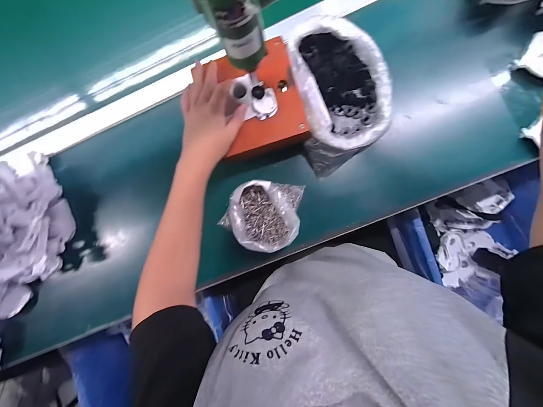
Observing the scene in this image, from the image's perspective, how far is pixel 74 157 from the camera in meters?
0.440

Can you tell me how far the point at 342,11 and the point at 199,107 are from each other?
1.104 feet

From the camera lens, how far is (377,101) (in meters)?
0.394

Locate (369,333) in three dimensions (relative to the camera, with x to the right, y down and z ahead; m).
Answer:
(0.100, 0.131, 0.241)

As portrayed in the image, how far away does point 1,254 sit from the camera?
394mm

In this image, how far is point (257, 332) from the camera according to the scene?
278mm

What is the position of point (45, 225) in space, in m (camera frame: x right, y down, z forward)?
(-0.383, 0.038, 0.402)

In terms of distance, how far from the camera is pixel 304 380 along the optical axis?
230 mm

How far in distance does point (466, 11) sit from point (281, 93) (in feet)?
1.155

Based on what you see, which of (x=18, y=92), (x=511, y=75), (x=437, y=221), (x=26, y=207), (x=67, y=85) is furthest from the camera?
(x=67, y=85)

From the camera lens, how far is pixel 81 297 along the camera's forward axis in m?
0.454

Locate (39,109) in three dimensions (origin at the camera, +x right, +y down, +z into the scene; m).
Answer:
(-1.201, -0.488, 1.232)

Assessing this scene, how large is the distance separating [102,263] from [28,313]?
0.547 feet

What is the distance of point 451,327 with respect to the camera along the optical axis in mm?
211

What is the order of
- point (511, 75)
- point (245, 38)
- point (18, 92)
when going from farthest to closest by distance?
point (18, 92) > point (511, 75) > point (245, 38)

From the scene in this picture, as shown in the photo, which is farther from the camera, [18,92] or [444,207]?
[18,92]

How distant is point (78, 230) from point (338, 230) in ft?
1.593

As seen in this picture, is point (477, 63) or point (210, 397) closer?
point (210, 397)

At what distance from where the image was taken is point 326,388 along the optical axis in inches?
8.78

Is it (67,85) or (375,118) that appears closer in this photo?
(375,118)

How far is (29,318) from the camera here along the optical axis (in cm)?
45.3

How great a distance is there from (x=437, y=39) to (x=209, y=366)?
0.610 meters

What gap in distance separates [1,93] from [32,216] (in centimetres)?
111.5
